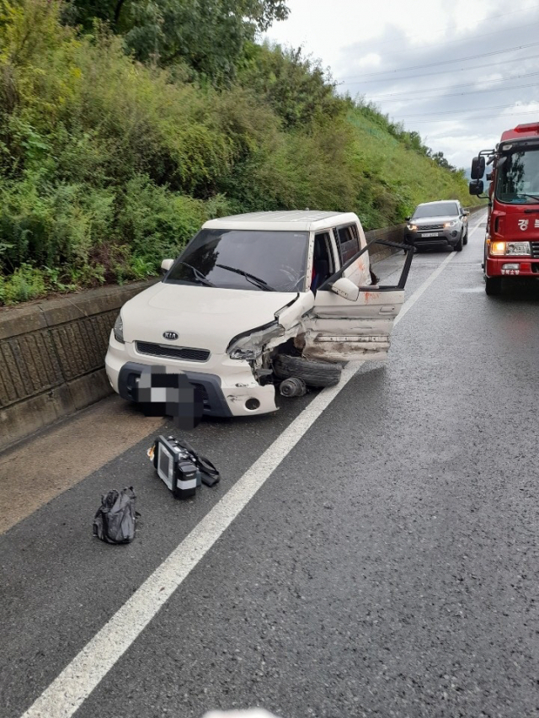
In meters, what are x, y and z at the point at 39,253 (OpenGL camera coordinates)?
(-2.66, 1.21, -7.00)

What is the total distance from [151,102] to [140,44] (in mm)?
5101

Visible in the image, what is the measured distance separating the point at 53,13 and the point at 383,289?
25.9 ft

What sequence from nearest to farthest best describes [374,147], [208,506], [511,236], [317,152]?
[208,506]
[511,236]
[317,152]
[374,147]

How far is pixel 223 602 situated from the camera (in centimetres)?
297

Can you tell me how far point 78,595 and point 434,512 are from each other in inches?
84.1

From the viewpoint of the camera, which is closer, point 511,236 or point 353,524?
point 353,524

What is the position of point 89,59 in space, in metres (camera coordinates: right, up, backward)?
(-3.17, 5.28, -10.69)

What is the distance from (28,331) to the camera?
5.46 meters

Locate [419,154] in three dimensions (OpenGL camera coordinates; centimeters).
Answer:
(1465, 1995, -5912)

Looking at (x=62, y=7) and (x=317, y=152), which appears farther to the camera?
(x=317, y=152)

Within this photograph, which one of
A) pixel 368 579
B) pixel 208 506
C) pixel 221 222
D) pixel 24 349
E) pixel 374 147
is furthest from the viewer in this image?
pixel 374 147

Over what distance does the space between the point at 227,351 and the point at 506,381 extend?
10.1ft

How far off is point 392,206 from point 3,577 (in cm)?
2346

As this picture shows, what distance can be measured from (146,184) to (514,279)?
656cm

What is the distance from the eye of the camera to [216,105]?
1347 cm

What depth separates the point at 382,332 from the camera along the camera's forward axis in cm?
648

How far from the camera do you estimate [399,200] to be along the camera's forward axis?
2605 cm

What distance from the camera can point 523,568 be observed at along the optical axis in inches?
125

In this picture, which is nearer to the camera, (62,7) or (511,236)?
(511,236)

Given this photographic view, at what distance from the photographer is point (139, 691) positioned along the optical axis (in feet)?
8.01

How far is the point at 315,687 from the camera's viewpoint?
8.03 feet

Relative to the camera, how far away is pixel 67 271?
7.03 meters
